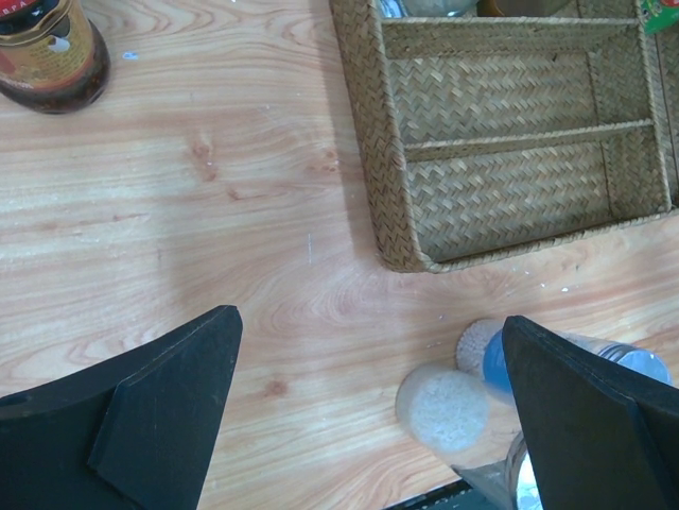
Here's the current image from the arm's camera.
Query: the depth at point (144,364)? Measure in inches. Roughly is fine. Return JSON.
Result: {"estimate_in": 4}
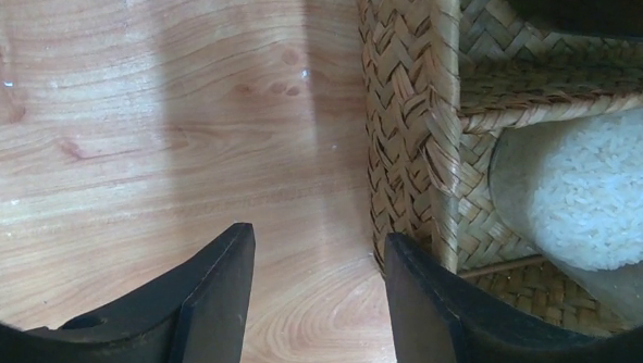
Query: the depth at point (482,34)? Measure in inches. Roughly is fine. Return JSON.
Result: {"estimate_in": 6}
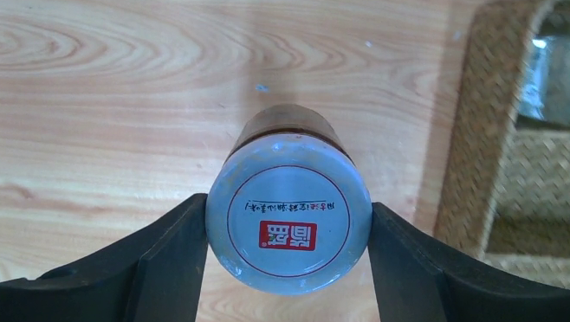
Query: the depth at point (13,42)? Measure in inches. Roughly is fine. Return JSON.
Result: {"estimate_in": 10}
